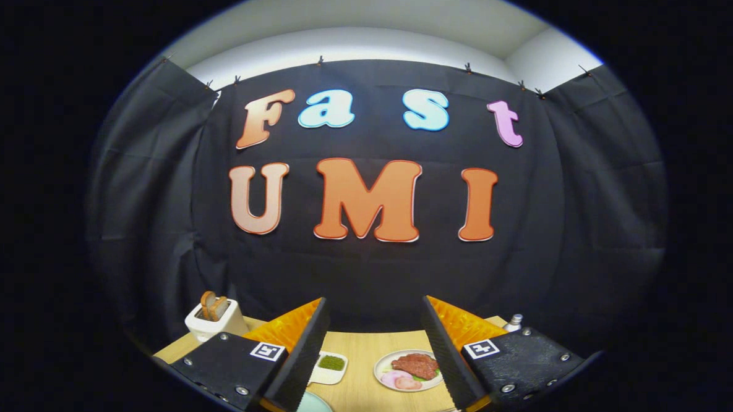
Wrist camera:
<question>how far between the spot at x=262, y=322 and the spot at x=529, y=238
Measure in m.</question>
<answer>1.169 m</answer>
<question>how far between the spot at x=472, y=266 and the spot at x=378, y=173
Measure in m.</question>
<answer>0.525 m</answer>
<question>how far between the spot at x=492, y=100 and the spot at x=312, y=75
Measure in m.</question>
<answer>0.830 m</answer>
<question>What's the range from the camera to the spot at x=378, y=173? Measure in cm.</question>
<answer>68.0 cm</answer>
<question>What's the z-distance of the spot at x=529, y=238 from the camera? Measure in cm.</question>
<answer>64.5 cm</answer>
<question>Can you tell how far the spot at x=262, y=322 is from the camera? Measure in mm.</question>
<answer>590 mm</answer>
